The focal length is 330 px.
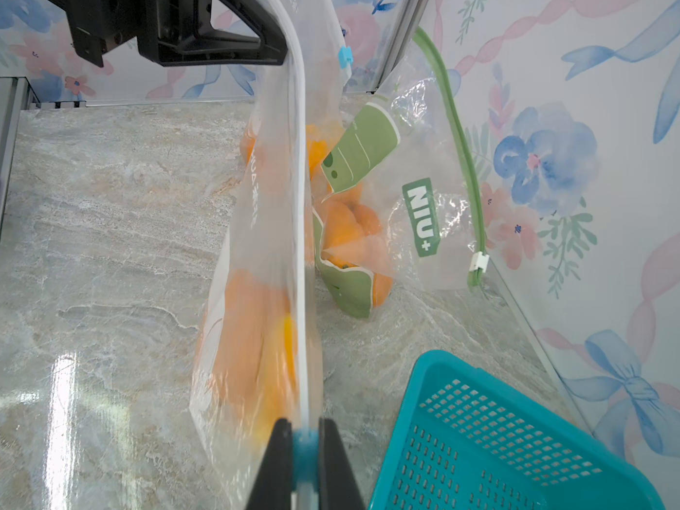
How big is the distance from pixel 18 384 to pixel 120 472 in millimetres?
148

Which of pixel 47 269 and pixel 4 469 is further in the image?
pixel 47 269

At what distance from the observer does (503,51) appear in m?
0.535

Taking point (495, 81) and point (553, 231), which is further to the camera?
point (495, 81)

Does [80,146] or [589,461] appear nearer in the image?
[589,461]

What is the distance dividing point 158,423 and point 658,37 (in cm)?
67.0

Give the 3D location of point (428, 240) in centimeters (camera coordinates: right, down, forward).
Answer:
(7.8, -1.3, 30.5)

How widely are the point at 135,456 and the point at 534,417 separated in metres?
0.426

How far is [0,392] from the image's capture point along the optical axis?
1.057ft

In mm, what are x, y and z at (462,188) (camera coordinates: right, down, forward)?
(104, -54, 293)

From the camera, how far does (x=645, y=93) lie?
39.9 centimetres

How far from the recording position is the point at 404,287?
523 mm

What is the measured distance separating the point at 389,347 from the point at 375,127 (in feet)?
0.905

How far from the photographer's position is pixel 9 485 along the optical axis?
0.292 m

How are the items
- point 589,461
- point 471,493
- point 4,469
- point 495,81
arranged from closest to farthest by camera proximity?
1. point 4,469
2. point 589,461
3. point 471,493
4. point 495,81

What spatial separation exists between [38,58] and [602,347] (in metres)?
0.974

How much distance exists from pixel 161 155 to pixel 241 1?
43.0 cm

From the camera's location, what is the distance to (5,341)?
0.343 m

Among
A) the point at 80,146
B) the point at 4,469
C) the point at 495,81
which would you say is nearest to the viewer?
the point at 4,469

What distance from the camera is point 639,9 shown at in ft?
1.280

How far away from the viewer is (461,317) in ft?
1.720

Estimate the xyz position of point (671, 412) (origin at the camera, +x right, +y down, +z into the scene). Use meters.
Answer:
(0.389, 0.173, 0.429)

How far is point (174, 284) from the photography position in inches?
16.76
